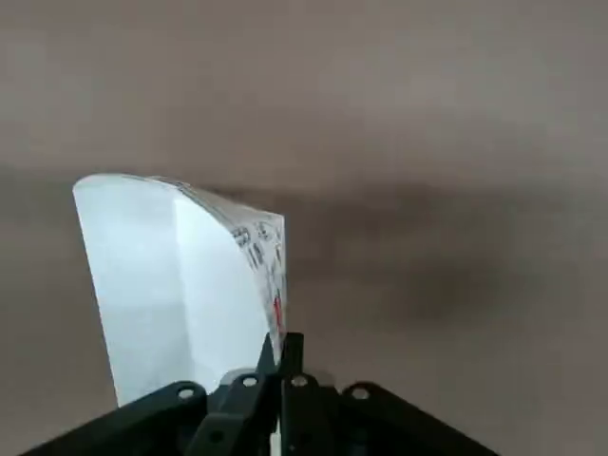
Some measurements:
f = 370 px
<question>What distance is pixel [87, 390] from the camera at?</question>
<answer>22.5 centimeters</answer>
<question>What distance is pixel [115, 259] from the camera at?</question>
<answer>18.5 centimeters</answer>
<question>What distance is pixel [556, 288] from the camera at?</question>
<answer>25.3 centimeters</answer>
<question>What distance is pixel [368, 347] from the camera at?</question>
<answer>24.7 centimeters</answer>
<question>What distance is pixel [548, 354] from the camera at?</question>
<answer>26.5 centimeters</answer>
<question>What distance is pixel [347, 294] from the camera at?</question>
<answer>23.7 centimeters</answer>
